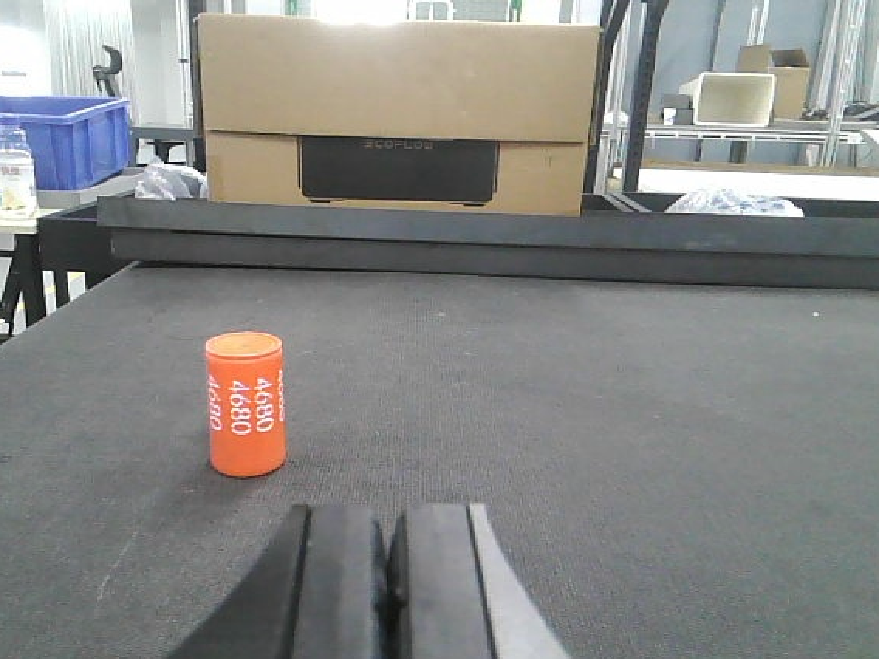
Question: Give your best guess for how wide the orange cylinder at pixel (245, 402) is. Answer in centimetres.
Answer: 4.4cm

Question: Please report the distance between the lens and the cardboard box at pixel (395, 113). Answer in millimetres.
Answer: 895mm

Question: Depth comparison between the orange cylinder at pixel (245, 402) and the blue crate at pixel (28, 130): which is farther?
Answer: The blue crate

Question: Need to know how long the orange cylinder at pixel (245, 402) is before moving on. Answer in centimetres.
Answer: 8.7cm

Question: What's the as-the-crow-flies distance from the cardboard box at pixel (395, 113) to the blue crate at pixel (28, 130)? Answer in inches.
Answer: 35.0in

